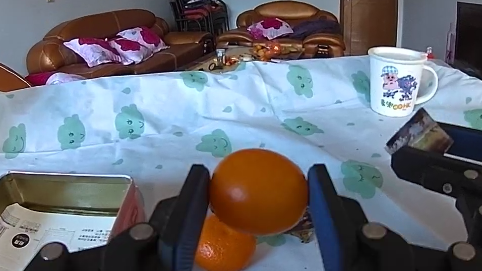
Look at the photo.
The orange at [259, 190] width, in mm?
38 mm

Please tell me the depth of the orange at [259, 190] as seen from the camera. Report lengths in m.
0.107 m

